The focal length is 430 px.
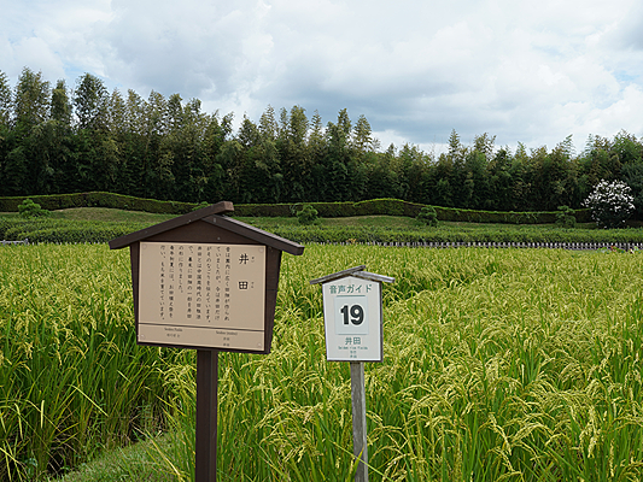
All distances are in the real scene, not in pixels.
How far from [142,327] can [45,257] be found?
6270 mm

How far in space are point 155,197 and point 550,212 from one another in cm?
3157

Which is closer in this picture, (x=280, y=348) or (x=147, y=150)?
(x=280, y=348)

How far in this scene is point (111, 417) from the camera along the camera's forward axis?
292cm

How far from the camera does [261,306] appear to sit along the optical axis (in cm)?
173

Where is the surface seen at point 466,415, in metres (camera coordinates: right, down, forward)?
(0.57, 0.68, 1.68)

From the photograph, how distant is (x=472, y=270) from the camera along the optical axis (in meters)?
6.63

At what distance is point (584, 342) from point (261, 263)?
2.09 m

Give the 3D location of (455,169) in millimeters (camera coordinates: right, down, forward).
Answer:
(11476, -6154, 36861)

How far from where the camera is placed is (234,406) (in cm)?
206

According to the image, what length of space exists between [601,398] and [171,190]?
36.3 metres

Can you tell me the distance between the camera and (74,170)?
33.8m

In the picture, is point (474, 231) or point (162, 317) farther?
point (474, 231)

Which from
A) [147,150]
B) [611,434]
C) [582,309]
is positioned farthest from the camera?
[147,150]

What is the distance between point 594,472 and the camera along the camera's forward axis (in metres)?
1.58

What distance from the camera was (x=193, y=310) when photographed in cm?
181

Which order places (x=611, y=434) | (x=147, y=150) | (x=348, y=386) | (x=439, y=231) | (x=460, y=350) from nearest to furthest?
1. (x=611, y=434)
2. (x=348, y=386)
3. (x=460, y=350)
4. (x=439, y=231)
5. (x=147, y=150)

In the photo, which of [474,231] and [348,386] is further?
[474,231]

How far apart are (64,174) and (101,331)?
36.0 metres

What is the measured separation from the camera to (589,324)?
9.89ft

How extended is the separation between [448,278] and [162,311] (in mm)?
5376

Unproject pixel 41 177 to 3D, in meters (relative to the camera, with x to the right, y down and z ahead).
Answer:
(-21.17, -4.79, 32.56)

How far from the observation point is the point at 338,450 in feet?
5.68
